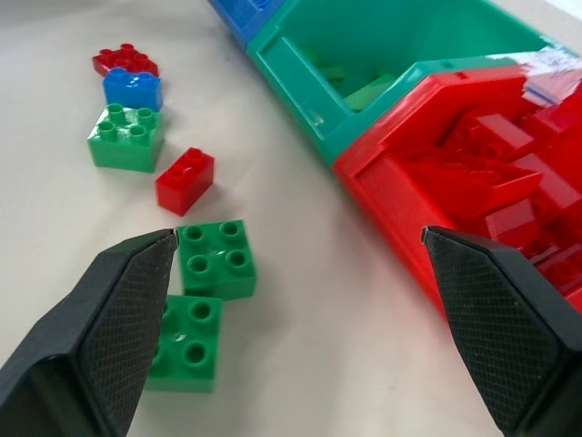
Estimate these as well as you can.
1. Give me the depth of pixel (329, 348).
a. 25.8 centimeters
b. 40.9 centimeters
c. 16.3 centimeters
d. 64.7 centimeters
c
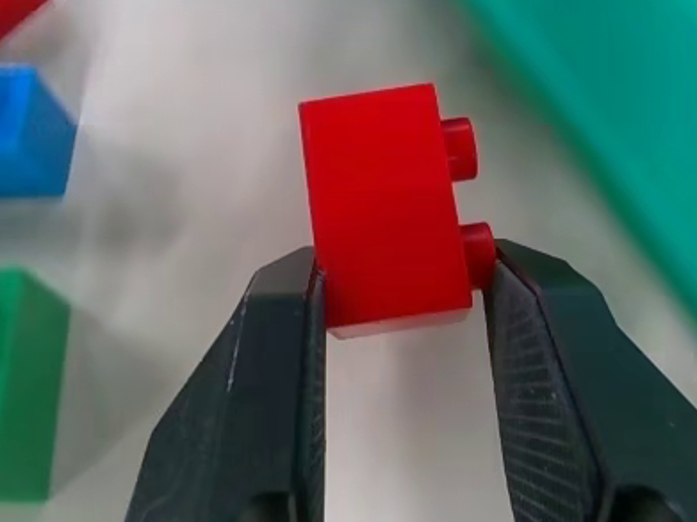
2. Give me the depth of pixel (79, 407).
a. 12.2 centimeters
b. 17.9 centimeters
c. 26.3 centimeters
a
